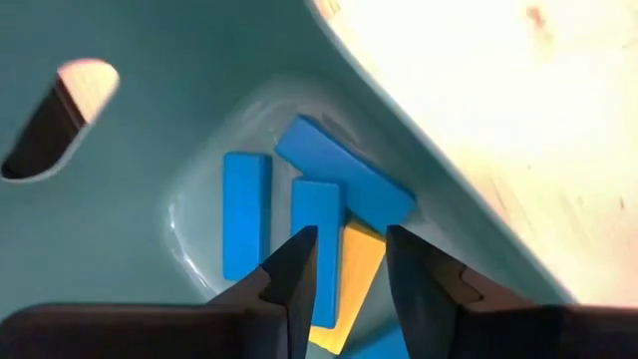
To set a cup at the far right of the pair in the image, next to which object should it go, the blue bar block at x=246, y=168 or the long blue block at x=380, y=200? the long blue block
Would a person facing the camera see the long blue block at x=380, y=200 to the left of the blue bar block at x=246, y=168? yes
